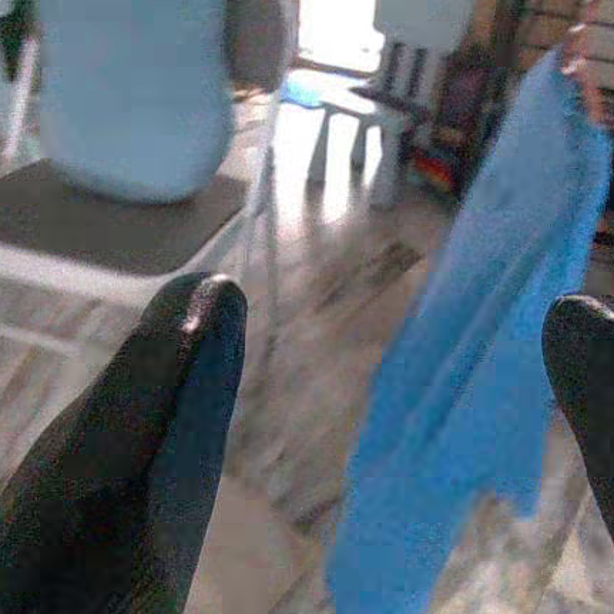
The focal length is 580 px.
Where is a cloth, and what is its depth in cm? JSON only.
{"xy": [120, 147], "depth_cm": 82.4}
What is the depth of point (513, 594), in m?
0.854
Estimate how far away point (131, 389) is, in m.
0.066
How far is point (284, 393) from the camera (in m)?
1.115
